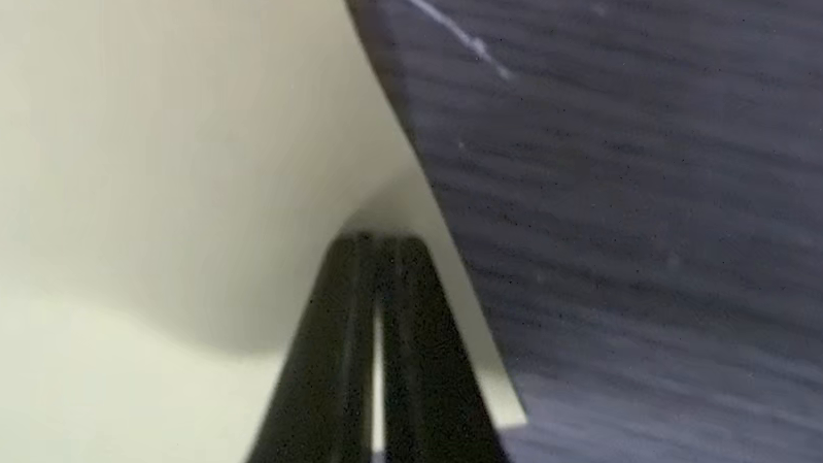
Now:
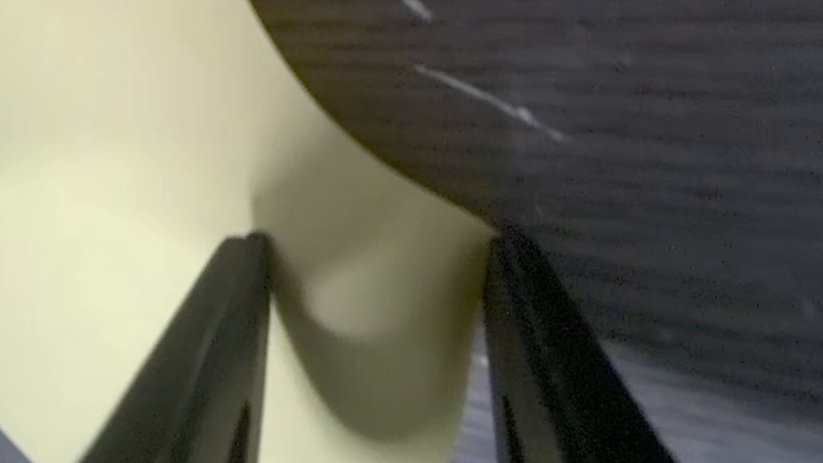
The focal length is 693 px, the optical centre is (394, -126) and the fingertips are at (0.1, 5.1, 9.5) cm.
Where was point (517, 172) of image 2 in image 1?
[450, 103]
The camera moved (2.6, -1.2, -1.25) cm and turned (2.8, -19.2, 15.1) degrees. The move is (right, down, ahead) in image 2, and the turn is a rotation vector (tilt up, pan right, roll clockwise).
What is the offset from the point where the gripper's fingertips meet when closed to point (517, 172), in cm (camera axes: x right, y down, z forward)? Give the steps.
Same point in image 1: (450, 103)
Lens distortion: small
Without the rotation = (450, 103) rotated by (-2.8, 19.2, -15.1) degrees = (774, 109)
Parallax in x = 774 − 517 = 257 px
Pixels from centre = 774 − 394 = 380 px
Depth = (focal length × move right − pixels from centre × move ahead) / parallax = (693 × 2.6 − 380 × (-1.25)) / 257 = (1801.8 − (-475)) / 257 = 2276.8 / 257 = 8.9 cm
Right of the camera ≈ 1.6 cm
Down from the camera ≈ 3.6 cm
From the fingertips = (right, down, depth) − fingertips = (1.6, 3.6, 8.9) − (0.1, 5.1, 9.5) = (1.5, -1.5, -0.6) cm
Between the fingers? maybe
